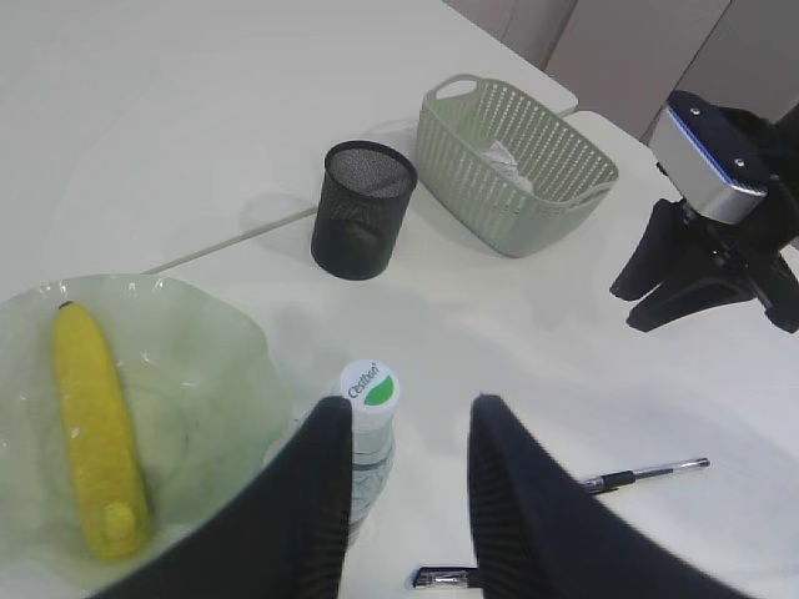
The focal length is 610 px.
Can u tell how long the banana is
17.4cm
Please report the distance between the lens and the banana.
38.2cm
